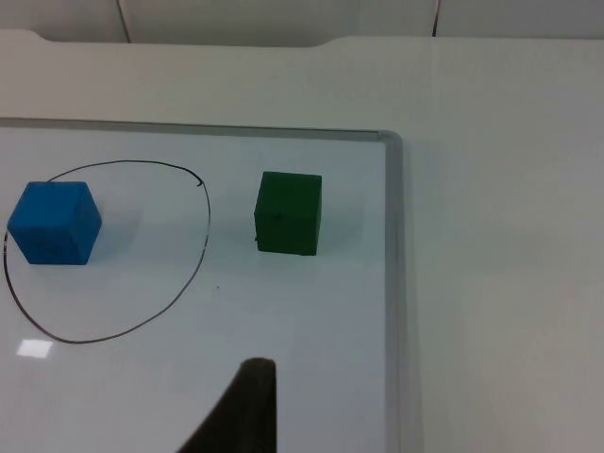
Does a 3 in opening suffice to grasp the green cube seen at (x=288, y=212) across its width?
Yes
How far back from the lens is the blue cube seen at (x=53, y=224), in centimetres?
44.9 cm
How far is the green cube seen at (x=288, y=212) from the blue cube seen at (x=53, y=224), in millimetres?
182 mm
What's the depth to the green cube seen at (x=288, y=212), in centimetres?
44.9 cm
